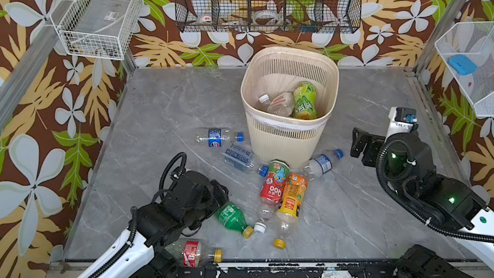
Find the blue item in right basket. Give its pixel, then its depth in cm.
(461, 62), 87.7 cm
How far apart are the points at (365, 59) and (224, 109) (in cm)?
61.4
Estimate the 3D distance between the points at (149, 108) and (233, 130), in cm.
33.4
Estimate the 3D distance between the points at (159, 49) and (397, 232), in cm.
103.1
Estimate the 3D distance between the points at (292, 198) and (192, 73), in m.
0.65
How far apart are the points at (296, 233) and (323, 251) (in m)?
0.08
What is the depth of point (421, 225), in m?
0.85
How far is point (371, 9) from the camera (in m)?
1.04
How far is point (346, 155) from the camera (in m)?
0.98
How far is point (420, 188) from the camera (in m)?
0.52
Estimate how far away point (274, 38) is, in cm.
114.6
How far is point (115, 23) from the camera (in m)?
0.84
